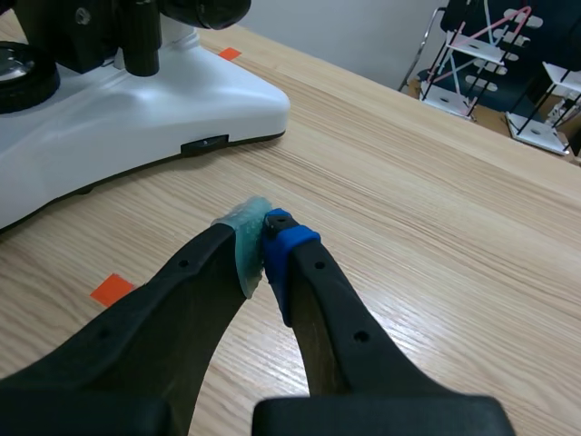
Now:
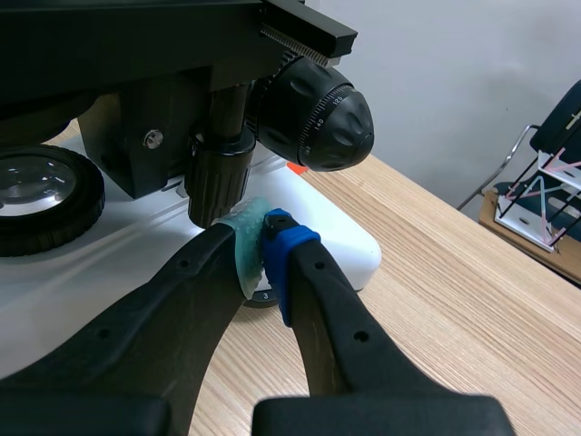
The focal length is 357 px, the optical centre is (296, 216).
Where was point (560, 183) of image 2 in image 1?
[469, 58]
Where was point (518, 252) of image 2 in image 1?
[412, 99]
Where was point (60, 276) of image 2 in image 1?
[44, 126]
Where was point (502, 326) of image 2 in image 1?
[397, 147]
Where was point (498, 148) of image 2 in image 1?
[412, 39]
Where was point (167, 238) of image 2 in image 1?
[116, 98]
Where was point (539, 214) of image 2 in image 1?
[455, 90]
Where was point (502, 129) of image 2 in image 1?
[415, 18]
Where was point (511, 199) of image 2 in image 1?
[431, 82]
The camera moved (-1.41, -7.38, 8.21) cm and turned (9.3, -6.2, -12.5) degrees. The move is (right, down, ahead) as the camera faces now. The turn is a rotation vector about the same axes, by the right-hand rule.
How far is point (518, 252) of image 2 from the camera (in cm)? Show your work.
Same point in image 1: (412, 99)
Lens distortion: small
Without the rotation = (412, 99) rotated by (-9.3, 6.2, 12.5) degrees = (468, 188)
Shift in y = 188 − 252 = -64 px
Pixels from centre = 188 − 216 = -28 px
Depth = (focal length × move down − pixels from centre × move ahead) / shift = (357 × (-7.38) − (-28) × 8.21) / (-64) = (-2634.66 − (-229.88)) / (-64) = -2404.78 / (-64) = 37.6 cm
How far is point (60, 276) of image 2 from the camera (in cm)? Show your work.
Same point in image 1: (44, 126)
Lens distortion: small
Without the rotation = (44, 126) rotated by (-9.3, 6.2, 12.5) degrees = (122, 146)
Shift in y = 146 − 276 = -130 px
Pixels from centre = 146 − 216 = -70 px
Depth = (focal length × move down − pixels from centre × move ahead) / shift = (357 × (-7.38) − (-70) × 8.21) / (-130) = (-2634.66 − (-574.7)) / (-130) = -2059.96 / (-130) = 15.8 cm
